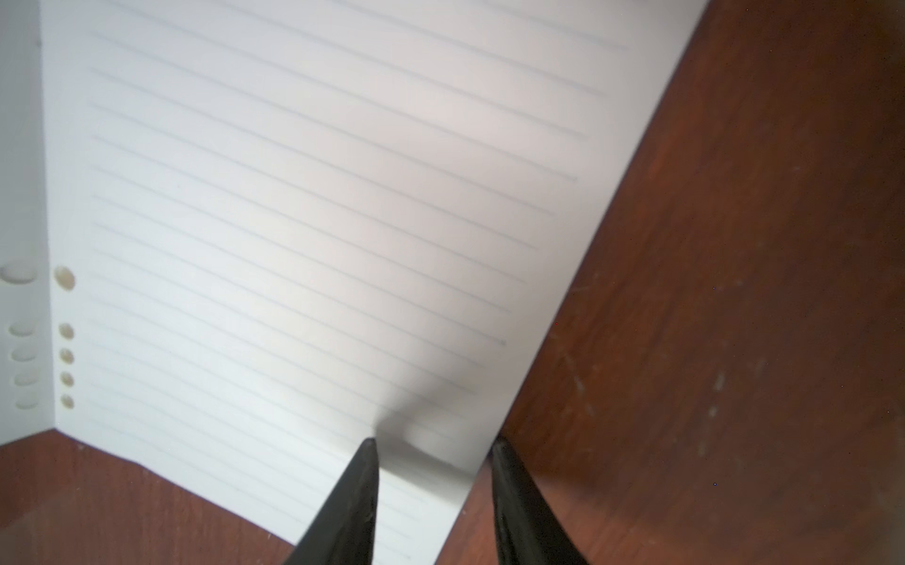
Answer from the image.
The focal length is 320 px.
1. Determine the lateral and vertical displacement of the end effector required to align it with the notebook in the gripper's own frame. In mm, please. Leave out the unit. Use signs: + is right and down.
-35, -70
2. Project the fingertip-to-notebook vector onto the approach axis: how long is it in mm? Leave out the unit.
20
